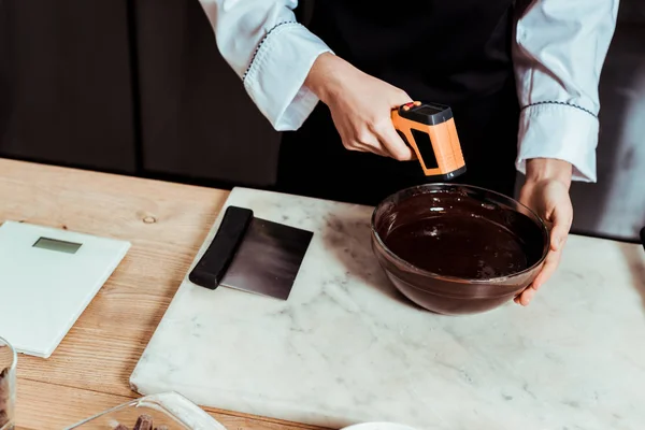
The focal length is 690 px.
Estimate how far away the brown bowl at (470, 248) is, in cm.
82.5
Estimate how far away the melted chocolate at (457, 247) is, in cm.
82.5
